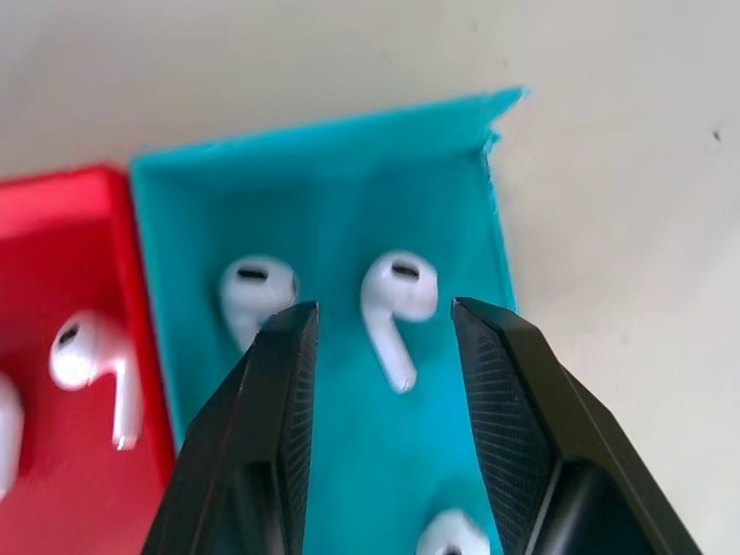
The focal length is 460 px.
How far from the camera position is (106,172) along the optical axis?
3.78 inches

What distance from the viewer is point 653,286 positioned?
0.411 ft

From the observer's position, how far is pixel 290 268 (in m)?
0.121

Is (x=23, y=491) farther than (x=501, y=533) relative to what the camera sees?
Yes

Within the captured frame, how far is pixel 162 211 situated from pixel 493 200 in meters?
0.082

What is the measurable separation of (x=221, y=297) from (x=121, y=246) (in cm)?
2.5

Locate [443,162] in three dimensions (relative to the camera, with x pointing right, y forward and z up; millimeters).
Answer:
(21, 123, 30)

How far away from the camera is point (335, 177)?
0.121m

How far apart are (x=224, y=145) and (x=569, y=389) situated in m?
0.074

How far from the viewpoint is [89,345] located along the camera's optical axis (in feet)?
0.347

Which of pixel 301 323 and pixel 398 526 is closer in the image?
pixel 301 323

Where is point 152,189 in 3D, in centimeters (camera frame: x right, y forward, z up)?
(-4.3, 9.3, 1.7)

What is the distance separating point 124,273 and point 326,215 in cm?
5.1

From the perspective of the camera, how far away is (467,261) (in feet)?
0.401

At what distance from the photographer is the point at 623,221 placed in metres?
0.124

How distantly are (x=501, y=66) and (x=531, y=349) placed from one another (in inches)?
3.36

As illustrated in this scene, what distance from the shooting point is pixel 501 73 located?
4.80 inches

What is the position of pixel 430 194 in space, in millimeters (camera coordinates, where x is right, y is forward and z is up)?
(18, 122, 21)

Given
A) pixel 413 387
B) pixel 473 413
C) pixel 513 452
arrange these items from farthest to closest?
pixel 413 387 → pixel 473 413 → pixel 513 452

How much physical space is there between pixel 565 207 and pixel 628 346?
0.139 ft

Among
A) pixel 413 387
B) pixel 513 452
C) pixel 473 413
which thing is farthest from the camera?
pixel 413 387

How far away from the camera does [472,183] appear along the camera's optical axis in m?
0.122

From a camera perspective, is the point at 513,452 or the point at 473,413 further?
the point at 473,413
